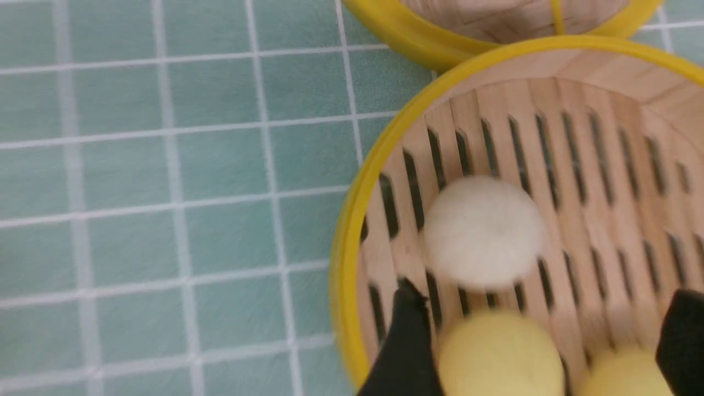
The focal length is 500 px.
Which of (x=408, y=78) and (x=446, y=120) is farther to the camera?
(x=408, y=78)

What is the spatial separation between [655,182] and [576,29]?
0.100 meters

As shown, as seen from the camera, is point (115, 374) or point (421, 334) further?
point (115, 374)

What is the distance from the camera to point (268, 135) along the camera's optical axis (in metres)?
0.273

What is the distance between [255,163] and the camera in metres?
0.270

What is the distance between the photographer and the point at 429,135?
0.254m

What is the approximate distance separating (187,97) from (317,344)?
5.92 inches

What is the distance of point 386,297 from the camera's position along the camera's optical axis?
0.773 ft

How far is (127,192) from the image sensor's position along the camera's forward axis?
0.855ft

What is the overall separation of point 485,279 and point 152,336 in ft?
0.551

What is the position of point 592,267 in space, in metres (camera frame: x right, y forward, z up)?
(0.120, 0.253, -0.032)

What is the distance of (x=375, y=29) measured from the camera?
277mm

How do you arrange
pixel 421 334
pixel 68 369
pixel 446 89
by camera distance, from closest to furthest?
1. pixel 421 334
2. pixel 446 89
3. pixel 68 369

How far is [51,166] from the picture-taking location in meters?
0.258

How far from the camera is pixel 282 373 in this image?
258mm

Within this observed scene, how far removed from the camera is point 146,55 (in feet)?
0.887

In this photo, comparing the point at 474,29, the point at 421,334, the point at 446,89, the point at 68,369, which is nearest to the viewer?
the point at 421,334

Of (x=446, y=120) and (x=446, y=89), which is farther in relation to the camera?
(x=446, y=120)

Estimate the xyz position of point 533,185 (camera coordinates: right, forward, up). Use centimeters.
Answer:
(9.1, 25.5, 0.9)

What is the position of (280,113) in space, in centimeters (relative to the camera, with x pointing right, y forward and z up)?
(-4.1, 27.5, 5.0)

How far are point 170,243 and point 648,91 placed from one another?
0.255m

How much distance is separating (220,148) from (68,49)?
9.6 centimetres

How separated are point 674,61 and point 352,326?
19.5 cm
